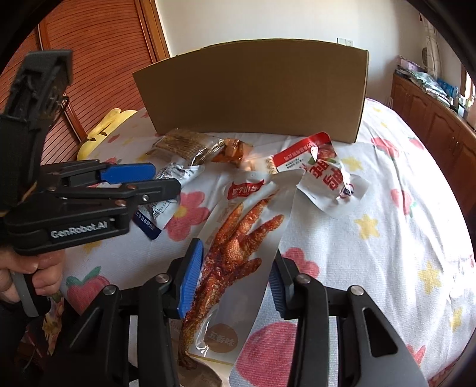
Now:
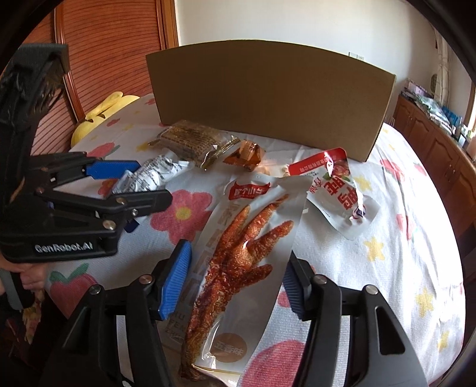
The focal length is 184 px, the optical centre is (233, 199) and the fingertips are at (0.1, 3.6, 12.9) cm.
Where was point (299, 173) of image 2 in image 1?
[284, 161]
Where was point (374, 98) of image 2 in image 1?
[352, 77]
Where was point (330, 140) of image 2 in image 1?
[315, 127]
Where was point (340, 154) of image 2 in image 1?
[323, 138]
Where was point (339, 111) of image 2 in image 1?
[319, 96]
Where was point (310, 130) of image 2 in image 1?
[294, 120]
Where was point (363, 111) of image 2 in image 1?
[344, 93]
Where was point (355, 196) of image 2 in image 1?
[340, 176]
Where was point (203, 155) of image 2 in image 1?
[190, 160]
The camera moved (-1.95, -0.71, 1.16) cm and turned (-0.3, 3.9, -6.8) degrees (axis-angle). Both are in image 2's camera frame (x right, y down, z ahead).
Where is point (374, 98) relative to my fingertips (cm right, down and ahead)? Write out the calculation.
Match in image 1: (352, 77)
Lens distortion: too large to triangulate
Depth ~ 12.2 cm
Right of the camera ~ 14.2 cm
Down from the camera ~ -10.2 cm
From the fingertips = (right, down, depth) - fingertips = (14.2, -10.2, 12.2) - (0.1, 3.6, 12.9) = (14.1, -13.8, -0.7) cm
Between the fingers? no
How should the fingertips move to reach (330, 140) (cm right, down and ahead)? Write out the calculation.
Match in image 1: (315, 127)
Lens distortion: too large to triangulate
Depth ~ 18.4 cm
Right of the camera ~ 11.3 cm
Down from the camera ~ -6.8 cm
From the fingertips = (right, down, depth) - fingertips = (11.3, -6.8, 18.4) - (0.1, 3.6, 12.9) = (11.2, -10.4, 5.5) cm
Between the fingers? no
